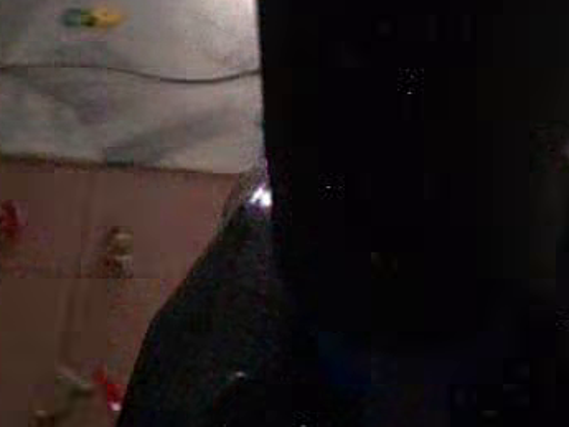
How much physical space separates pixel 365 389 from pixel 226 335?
0.016 metres

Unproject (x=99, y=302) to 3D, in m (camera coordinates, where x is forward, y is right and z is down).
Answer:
(1.047, -0.277, 0.132)

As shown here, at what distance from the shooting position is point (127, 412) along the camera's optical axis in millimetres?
62

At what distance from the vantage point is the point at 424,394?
2.70 inches

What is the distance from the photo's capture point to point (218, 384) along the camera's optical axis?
60mm

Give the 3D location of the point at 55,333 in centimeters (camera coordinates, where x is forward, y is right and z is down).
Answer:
(99.8, -32.6, 16.9)

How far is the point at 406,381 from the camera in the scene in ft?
0.220

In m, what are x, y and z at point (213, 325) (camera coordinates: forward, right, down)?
(0.064, -0.006, 0.010)

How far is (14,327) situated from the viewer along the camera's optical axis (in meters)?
0.993

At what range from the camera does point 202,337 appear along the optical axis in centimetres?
6.4

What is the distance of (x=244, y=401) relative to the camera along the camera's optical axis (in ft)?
0.197

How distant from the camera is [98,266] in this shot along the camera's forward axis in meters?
1.094

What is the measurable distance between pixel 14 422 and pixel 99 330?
16.4cm

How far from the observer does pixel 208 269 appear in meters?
0.070
